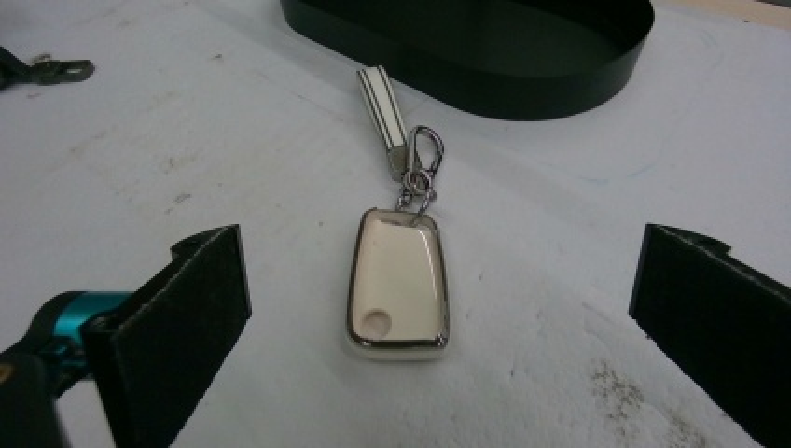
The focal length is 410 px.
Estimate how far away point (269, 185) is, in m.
0.22
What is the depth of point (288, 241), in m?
0.20
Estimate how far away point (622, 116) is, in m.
0.23
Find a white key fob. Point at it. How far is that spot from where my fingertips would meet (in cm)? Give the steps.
Where the fingertips would meet: pixel (427, 247), depth ≈ 11.2 cm
White key fob: pixel (396, 312), depth ≈ 16.1 cm
Ahead = object depth - fingertip depth = 16.1 - 11.2 = 4.9 cm
Right of the fingertips ≈ -0.8 cm
Down from the fingertips ≈ 2.9 cm
Total distance = sqrt(ahead^2 + right^2 + down^2) = sqrt(4.9^2 + (-0.8)^2 + 2.9^2) = 5.7 cm
